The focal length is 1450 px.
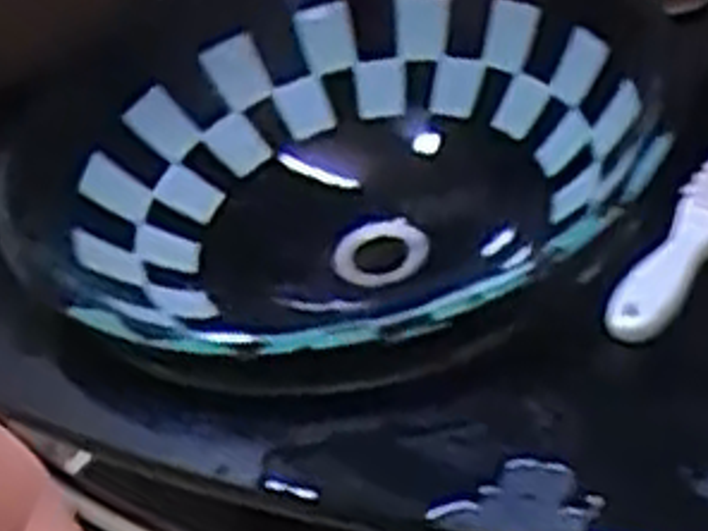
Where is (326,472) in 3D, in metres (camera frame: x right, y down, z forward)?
(-0.013, 0.102, 0.723)

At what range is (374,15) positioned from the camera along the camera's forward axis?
3.429 ft

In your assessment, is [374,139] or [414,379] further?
[374,139]

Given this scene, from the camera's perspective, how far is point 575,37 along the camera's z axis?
959mm

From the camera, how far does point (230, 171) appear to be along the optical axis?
1.02 m

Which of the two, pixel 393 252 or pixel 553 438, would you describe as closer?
pixel 553 438

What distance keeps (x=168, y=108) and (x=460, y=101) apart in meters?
0.20

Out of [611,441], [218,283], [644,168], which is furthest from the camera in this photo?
[218,283]

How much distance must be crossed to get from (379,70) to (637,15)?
188mm

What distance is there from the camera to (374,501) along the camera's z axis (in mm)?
708

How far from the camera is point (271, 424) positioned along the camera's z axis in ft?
2.47

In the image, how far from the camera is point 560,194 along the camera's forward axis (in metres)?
0.93

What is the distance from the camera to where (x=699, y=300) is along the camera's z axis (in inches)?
29.27

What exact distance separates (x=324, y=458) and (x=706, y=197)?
251 mm

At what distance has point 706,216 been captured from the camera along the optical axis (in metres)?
0.77

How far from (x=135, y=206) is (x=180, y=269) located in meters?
0.06

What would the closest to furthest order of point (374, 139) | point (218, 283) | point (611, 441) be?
1. point (611, 441)
2. point (218, 283)
3. point (374, 139)

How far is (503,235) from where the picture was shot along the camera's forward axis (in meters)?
0.92

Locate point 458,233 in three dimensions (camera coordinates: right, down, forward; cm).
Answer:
(6.8, -2.1, 94.3)

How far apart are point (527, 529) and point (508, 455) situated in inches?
1.55

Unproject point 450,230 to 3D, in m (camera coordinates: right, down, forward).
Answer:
(0.063, -0.023, 0.944)

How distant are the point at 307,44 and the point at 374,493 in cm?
40.8

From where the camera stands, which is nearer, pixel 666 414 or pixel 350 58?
pixel 666 414
